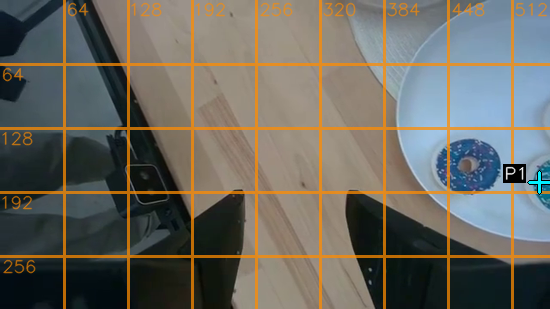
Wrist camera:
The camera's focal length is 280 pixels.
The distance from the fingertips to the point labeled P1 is 221 millimetres.
